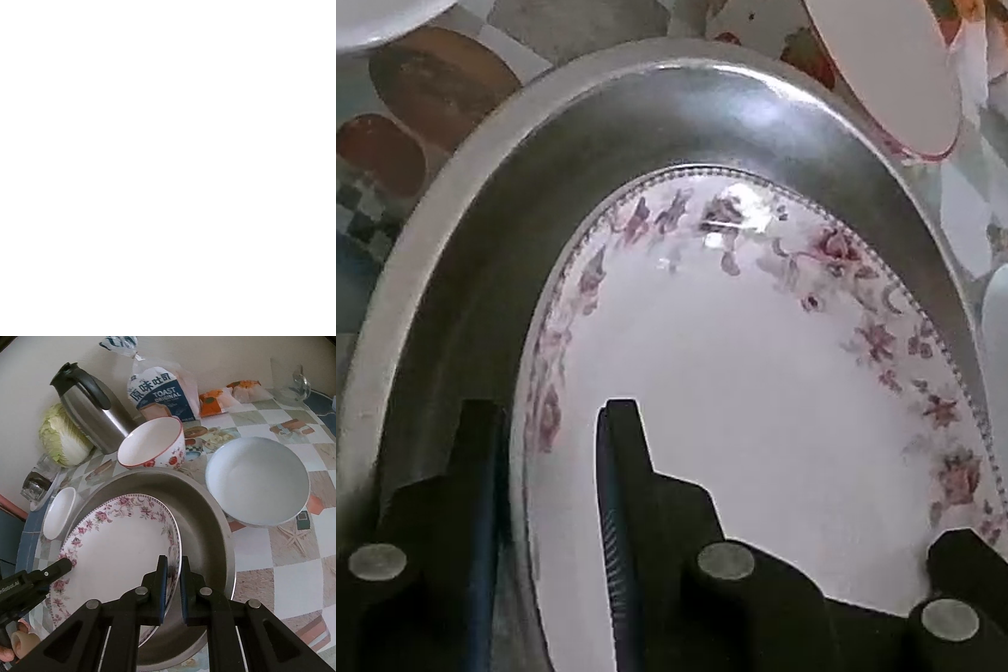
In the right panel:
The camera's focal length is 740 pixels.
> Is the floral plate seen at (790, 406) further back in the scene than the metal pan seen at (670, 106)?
Yes
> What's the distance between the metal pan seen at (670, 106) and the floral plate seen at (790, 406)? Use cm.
8.7 centimeters
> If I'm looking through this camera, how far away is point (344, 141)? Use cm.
17.0 centimeters
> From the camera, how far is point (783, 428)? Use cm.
19.6 centimeters
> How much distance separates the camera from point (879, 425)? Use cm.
21.5 centimeters
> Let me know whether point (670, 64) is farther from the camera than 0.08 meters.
Yes
